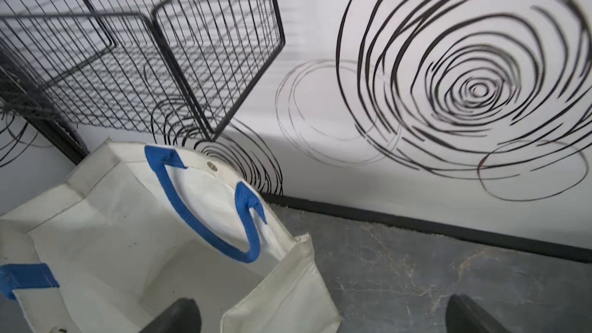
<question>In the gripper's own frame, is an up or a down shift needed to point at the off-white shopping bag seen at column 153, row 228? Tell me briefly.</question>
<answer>Move the gripper down.</answer>
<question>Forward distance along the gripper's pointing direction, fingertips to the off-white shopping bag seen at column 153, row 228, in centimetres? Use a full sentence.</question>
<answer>In the pointing direction, the distance still to close between the jaws and the off-white shopping bag seen at column 153, row 228 is 24.5 cm.</answer>
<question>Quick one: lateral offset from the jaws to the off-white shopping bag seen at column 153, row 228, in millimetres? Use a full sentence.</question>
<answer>The TCP must translate sideways to align with the off-white shopping bag seen at column 153, row 228, by 259 mm left.</answer>
